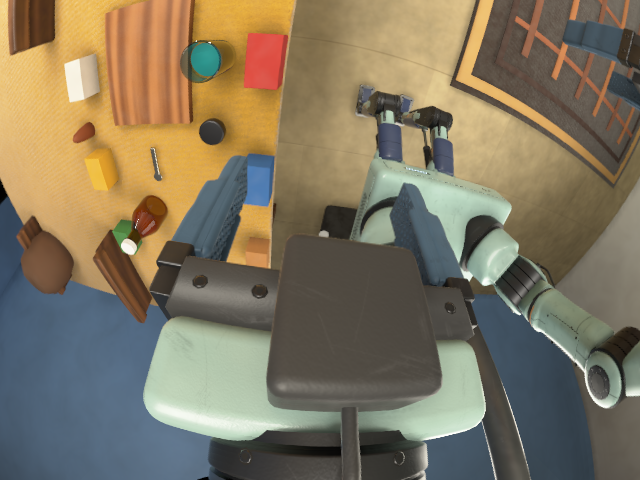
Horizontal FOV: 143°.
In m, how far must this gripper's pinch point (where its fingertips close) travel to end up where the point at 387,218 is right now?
0.32

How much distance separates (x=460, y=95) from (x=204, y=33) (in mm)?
1203

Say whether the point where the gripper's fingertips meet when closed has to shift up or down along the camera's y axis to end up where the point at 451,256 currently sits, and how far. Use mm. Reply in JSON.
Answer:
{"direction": "down", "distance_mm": 41}

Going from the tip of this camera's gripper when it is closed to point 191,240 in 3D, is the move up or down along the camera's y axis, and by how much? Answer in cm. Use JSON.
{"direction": "down", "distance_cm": 3.3}

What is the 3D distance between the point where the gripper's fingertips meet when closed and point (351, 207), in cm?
142.2

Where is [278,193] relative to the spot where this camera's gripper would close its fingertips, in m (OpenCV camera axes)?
(-0.249, -0.243, 1.333)

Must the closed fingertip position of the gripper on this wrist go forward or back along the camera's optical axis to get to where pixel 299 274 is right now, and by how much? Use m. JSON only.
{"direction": "back", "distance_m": 0.106}

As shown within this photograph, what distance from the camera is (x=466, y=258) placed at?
0.54 meters

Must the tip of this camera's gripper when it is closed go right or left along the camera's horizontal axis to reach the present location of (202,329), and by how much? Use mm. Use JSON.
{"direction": "left", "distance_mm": 32}

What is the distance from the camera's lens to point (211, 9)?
11.89 inches

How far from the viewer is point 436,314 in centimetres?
7.3

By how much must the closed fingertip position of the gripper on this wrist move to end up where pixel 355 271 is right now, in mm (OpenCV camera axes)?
(5, 39, -103)

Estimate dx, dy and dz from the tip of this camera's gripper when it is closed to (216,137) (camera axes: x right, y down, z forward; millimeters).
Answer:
(-209, -172, 299)

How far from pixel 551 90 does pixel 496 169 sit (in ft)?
2.13

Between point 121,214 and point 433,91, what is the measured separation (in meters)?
1.41

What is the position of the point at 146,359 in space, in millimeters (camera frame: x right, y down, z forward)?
(-1197, 825, 1345)

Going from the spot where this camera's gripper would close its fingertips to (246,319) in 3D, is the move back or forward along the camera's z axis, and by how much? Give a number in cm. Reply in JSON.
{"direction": "back", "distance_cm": 9.3}

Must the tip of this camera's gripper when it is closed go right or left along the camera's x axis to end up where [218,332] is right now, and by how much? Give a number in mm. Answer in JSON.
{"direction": "left", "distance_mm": 28}

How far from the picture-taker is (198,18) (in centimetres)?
31.1

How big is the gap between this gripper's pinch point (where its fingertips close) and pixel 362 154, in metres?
1.24
